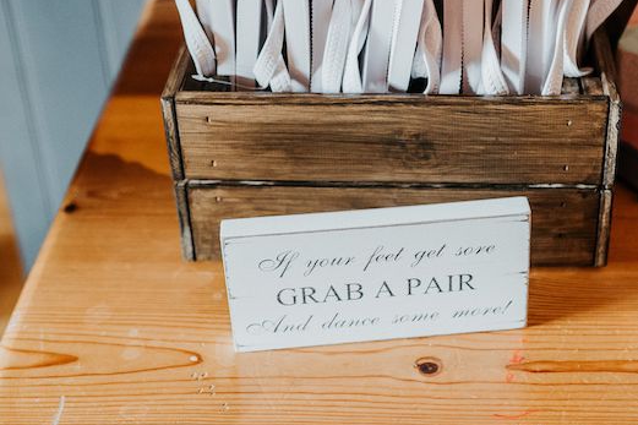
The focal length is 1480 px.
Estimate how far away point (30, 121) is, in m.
1.511
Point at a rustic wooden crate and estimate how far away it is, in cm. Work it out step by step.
Location: (397, 156)
Edge pixels: (169, 152), (614, 159)
Apparent size = √((614 - 169)² + (159 - 152)²) = 445 px
Actual size ≈ 30.0 cm
Depth = focal length × actual size / apparent size = 1480 × 30.0 / 445 = 99.8 cm
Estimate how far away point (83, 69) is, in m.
1.504
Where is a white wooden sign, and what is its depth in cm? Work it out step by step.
Location: (377, 272)
Edge pixels: (228, 287), (529, 260)
Apparent size = √((529 - 228)² + (287 - 260)²) = 302 px
Actual size ≈ 19.9 cm
Depth = focal length × actual size / apparent size = 1480 × 19.9 / 302 = 97.5 cm
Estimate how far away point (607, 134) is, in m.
0.987
